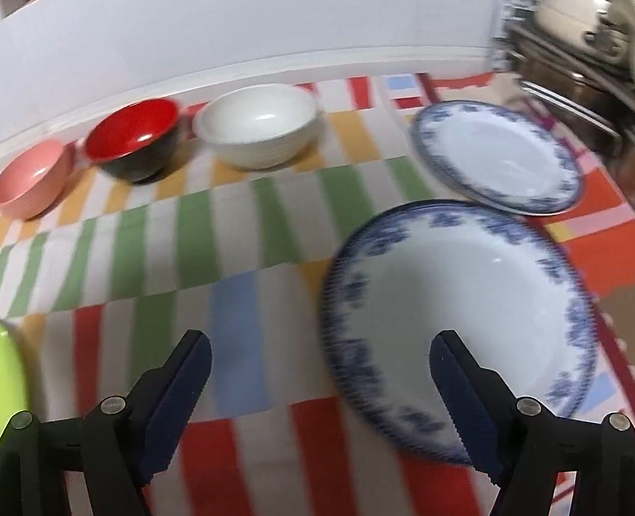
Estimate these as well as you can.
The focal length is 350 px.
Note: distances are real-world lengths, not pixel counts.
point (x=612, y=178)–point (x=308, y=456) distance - 44.3 cm.
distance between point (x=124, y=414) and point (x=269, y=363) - 15.2 cm.
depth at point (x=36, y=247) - 28.8 cm.
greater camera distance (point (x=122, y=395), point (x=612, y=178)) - Point (x=612, y=178).
